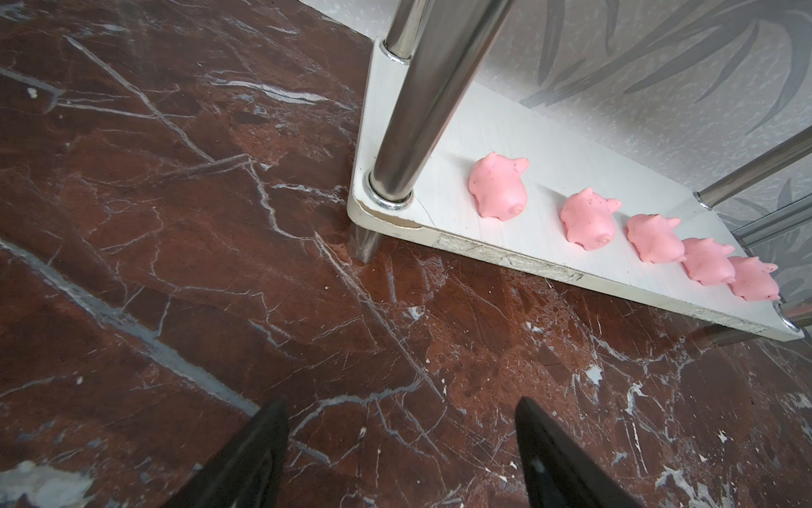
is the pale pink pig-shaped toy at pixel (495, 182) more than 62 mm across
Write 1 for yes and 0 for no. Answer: 0
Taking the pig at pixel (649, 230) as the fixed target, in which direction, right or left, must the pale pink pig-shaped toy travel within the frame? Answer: right
